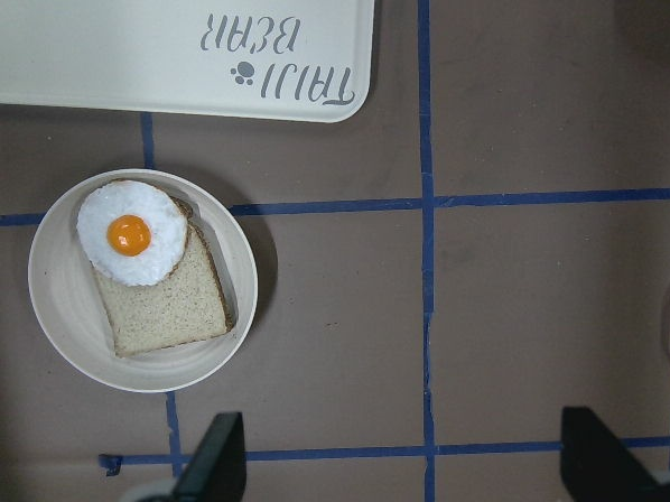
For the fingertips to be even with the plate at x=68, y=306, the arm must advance 30.3 cm.
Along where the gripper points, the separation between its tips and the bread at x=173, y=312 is 29.7 cm.
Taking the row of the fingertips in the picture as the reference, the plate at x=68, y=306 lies above it.
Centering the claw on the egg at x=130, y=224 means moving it 20.6 cm to the left and 3.4 cm up.
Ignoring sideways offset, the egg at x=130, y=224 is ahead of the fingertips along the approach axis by 28.2 cm.
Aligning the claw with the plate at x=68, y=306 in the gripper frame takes 27.5 cm to the left and 4.2 cm down.
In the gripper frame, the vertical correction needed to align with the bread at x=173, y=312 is 4.5 cm down.
